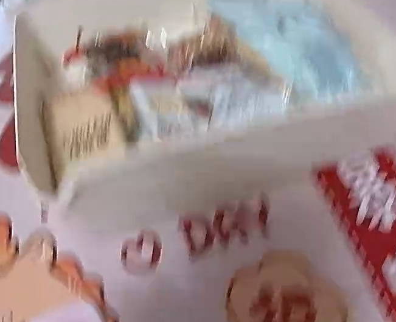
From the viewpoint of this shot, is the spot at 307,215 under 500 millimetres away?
Yep.
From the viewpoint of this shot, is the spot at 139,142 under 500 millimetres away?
Yep.
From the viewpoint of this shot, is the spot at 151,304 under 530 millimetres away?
Yep.
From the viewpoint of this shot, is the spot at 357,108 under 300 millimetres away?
Yep.
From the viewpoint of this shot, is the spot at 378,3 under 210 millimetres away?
Nope.
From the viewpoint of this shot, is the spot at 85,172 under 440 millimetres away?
Yep.
